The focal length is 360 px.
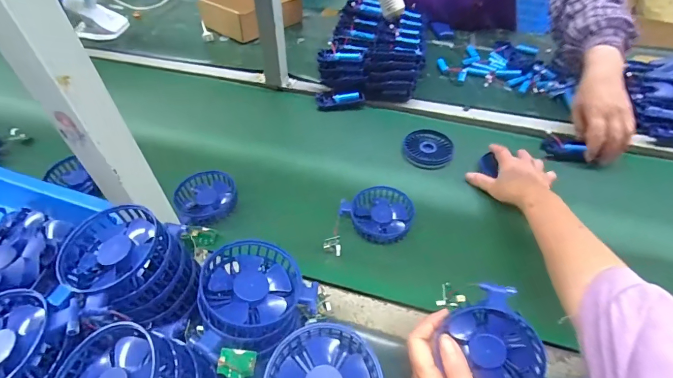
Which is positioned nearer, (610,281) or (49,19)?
(49,19)

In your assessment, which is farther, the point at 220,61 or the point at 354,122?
the point at 220,61

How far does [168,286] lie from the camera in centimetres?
34.0

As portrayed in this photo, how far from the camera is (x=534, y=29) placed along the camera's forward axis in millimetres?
916

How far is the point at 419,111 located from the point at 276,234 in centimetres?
37.6

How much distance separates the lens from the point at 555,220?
17.14 inches

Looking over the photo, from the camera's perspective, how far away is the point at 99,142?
326 mm

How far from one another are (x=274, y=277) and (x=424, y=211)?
0.318 m

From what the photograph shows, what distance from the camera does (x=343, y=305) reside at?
43.5 centimetres

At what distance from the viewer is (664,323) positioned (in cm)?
28.6

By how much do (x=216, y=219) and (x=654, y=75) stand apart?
2.789 feet

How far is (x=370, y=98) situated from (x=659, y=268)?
53.6cm

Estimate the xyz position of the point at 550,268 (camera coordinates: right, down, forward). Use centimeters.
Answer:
(24.4, 9.1, 41.5)

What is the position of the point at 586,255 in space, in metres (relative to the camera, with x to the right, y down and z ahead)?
(0.269, 0.072, 0.393)

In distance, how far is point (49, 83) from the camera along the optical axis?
28.0cm

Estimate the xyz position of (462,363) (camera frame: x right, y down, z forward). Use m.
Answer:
(0.112, 0.155, 0.324)

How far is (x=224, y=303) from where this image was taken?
1.020 ft

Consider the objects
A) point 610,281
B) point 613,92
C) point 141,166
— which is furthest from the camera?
point 613,92

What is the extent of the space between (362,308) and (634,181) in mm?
513

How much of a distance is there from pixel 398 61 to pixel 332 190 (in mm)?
290

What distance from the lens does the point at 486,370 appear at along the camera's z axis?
32.8 cm

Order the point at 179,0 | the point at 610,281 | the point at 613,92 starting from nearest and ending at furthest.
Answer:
the point at 610,281 → the point at 613,92 → the point at 179,0

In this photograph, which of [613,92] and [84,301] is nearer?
[84,301]
